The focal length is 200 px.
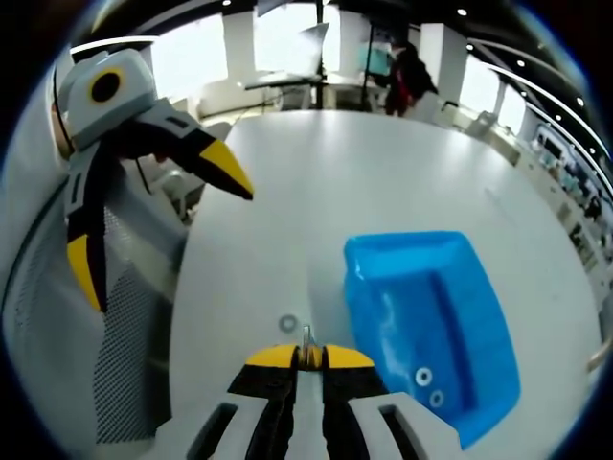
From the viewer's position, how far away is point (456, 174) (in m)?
0.336

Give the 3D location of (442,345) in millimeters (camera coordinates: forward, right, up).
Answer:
(136, 119, -89)

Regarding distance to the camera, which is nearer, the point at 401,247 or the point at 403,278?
the point at 401,247

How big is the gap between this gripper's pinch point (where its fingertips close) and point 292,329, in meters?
0.034

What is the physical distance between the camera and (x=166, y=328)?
15.9 cm

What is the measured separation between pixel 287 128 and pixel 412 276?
0.425 meters

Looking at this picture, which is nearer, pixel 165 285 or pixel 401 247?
pixel 401 247

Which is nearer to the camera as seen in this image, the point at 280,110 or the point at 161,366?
the point at 161,366

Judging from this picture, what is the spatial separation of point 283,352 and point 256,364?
0.017 metres

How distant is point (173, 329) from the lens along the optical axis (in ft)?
0.474

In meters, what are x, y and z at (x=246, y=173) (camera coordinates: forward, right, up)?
(0.294, -0.097, 0.111)

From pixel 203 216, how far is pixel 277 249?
11.5 cm

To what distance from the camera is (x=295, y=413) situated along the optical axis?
0.111 meters

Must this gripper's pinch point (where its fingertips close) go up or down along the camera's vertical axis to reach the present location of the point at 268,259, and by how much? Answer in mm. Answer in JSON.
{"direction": "up", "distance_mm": 48}

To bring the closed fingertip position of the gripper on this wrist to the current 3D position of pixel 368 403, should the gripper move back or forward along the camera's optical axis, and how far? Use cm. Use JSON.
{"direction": "back", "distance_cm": 7.6}

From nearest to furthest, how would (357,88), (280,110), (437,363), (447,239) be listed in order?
1. (437,363)
2. (447,239)
3. (357,88)
4. (280,110)

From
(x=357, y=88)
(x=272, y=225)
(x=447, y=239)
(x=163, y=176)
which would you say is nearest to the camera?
(x=447, y=239)

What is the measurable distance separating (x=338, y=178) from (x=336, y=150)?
10.0cm

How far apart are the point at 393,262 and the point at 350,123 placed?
470 millimetres

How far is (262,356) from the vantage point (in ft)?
0.275

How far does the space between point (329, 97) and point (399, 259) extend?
2641mm

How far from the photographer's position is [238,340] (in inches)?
5.72

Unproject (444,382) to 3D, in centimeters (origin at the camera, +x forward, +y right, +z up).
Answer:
(11.5, 11.7, -11.8)

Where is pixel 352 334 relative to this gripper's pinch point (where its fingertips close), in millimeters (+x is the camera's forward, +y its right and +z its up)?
(25, 32, -11)

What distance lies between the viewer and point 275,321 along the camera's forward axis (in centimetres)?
15.8

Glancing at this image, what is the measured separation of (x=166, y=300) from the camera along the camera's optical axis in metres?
0.174

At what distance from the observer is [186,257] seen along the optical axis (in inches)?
7.62
